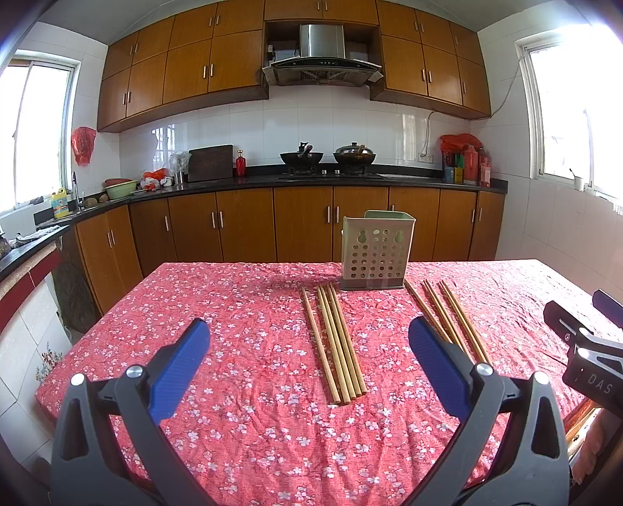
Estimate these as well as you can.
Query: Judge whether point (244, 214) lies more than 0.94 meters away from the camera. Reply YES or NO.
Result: YES
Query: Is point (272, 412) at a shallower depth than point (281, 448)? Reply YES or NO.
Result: NO
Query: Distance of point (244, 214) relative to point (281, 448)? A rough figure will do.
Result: 1.4 meters
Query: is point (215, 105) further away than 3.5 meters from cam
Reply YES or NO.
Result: NO
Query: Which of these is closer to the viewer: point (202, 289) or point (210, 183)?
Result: point (202, 289)
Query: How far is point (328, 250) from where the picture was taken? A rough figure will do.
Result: 1.6 meters
